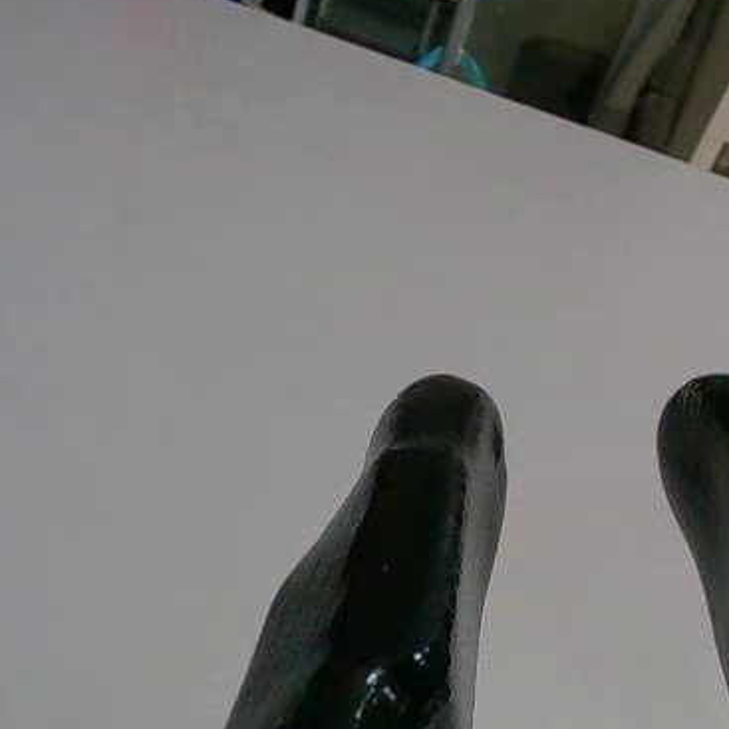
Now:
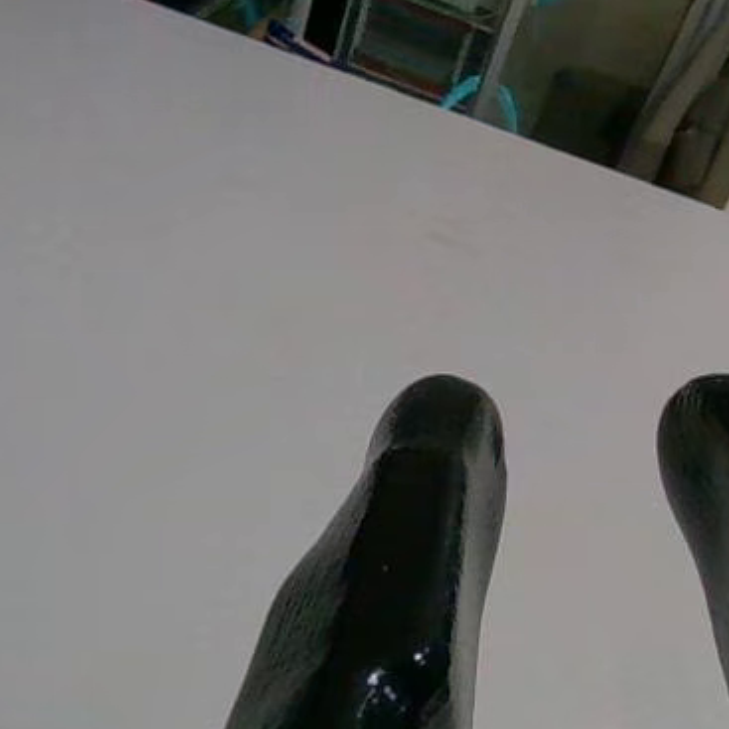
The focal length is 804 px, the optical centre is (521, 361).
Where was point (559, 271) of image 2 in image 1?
[432, 180]
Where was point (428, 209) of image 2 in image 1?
[307, 124]
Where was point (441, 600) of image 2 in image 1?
on the gripper
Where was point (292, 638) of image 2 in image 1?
on the gripper
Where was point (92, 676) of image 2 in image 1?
out of view
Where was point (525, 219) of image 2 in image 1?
[409, 137]
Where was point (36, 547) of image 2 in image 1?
out of view
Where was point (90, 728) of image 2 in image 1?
out of view
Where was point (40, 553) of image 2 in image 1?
out of view
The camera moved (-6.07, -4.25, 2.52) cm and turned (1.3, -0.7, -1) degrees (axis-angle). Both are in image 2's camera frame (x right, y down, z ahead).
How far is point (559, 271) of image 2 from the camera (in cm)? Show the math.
In image 1: (432, 180)
Lens distortion: small
Corrected for the turn = (432, 180) rotated by (-1.3, 0.7, 1) degrees = (445, 198)
Shift in x = 445 - 559 = -114 px
Pixels from centre = 445 - 521 = -76 px
Depth = (focal length × move right - pixels from centre × move ahead) / shift = (804 × (-6.07) - (-76) × 2.52) / (-114) = (-4880.28 - (-191.52)) / (-114) = -4688.76 / (-114) = 41.1 cm
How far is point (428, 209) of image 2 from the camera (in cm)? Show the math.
In image 1: (307, 124)
Lens distortion: small
Corrected for the turn = (307, 124) rotated by (-1.3, 0.7, 1) degrees = (323, 141)
Shift in x = 323 - 428 = -105 px
Pixels from centre = 323 - 521 = -198 px
Depth = (focal length × move right - pixels from centre × move ahead) / shift = (804 × (-6.07) - (-198) × 2.52) / (-105) = (-4880.28 - (-498.96)) / (-105) = -4381.32 / (-105) = 41.7 cm
